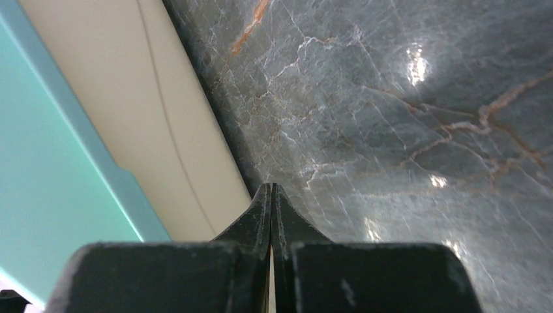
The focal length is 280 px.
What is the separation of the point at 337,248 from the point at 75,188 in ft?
0.543

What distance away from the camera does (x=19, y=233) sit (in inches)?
5.70

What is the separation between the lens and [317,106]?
0.464ft

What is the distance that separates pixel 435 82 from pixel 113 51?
0.539 ft

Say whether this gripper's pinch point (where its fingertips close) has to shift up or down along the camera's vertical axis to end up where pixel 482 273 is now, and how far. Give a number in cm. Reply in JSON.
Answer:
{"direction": "down", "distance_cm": 3.2}

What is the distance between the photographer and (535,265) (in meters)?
0.101

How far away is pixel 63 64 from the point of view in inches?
5.56

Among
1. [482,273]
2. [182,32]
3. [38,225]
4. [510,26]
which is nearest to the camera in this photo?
[510,26]

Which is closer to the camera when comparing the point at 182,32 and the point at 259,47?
the point at 259,47

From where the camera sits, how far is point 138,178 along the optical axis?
0.551 feet

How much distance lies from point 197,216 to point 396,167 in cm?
13.8

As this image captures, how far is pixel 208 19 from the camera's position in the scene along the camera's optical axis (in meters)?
0.173

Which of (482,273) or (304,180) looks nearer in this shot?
(482,273)

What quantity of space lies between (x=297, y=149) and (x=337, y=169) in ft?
0.098

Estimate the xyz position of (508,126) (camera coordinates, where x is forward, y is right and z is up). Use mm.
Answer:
(86, 72, 9)

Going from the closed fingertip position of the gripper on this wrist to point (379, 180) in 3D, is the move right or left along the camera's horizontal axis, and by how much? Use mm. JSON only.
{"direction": "right", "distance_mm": 52}

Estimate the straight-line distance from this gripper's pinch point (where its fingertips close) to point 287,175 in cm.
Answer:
4.7

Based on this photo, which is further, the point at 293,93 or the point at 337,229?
the point at 337,229

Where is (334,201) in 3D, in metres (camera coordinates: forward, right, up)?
(0.170, 0.036, -0.027)

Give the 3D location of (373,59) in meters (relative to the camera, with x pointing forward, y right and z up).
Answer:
(0.108, 0.038, 0.037)

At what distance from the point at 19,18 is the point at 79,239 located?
115mm

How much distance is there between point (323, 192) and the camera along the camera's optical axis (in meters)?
0.173

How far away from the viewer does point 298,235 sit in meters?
0.082

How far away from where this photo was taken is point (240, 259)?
3.9cm

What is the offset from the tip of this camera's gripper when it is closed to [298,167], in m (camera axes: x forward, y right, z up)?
(0.031, 0.017, 0.011)

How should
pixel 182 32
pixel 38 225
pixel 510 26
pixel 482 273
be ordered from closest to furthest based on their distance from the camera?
pixel 510 26 < pixel 482 273 < pixel 38 225 < pixel 182 32

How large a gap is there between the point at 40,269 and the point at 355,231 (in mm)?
180
